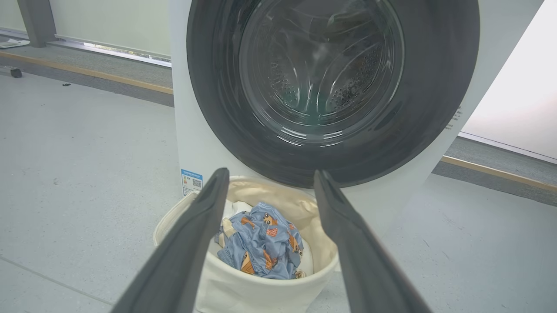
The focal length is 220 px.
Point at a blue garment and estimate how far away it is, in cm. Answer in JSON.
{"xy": [262, 250], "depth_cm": 38.7}
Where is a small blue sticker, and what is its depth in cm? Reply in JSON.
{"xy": [192, 179], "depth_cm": 62.3}
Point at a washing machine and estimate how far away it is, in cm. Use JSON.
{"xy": [335, 86], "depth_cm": 44.9}
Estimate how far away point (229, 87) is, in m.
0.46
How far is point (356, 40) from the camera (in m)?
0.39
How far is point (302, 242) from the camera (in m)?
0.54
